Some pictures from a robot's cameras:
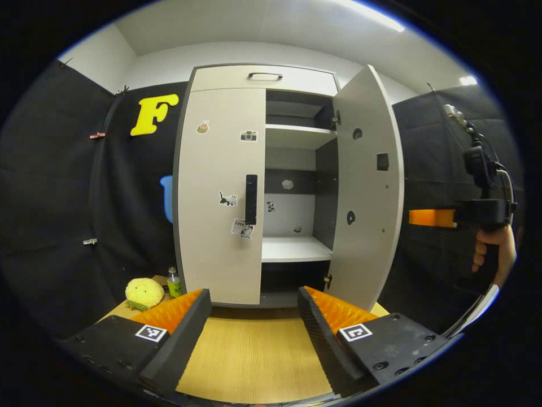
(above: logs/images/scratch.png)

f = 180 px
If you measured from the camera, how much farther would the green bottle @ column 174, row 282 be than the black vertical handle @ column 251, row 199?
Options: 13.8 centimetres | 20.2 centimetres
13.8 centimetres
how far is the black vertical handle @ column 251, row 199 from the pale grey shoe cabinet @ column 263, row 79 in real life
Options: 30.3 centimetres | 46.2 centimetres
46.2 centimetres
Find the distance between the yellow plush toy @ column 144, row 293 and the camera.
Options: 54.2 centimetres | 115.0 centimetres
54.2 centimetres
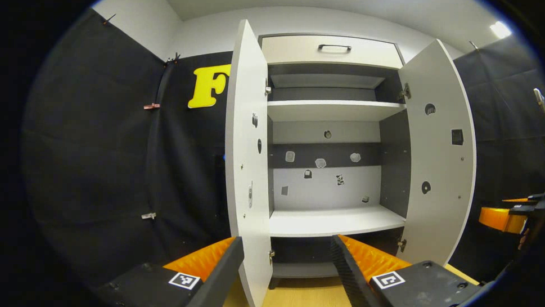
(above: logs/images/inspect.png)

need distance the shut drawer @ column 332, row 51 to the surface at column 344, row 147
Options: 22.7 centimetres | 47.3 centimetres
47.3 centimetres
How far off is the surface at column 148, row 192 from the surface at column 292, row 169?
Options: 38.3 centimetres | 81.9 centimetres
81.9 centimetres
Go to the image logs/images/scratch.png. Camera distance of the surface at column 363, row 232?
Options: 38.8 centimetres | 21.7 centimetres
38.8 centimetres
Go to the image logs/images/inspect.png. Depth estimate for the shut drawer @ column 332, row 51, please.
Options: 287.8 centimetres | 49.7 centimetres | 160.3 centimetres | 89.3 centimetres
49.7 centimetres
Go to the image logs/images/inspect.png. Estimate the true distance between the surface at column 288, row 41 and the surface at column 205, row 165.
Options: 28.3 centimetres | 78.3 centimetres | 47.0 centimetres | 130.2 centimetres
78.3 centimetres
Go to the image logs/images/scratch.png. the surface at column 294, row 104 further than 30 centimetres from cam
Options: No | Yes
Yes
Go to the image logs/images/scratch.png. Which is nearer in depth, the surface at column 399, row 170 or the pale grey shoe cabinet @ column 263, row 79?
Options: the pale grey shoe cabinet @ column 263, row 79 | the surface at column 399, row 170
the surface at column 399, row 170
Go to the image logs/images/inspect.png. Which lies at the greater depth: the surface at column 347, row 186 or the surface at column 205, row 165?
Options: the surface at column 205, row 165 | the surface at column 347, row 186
the surface at column 205, row 165
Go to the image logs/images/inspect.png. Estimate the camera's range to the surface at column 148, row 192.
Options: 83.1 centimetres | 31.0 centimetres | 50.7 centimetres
83.1 centimetres
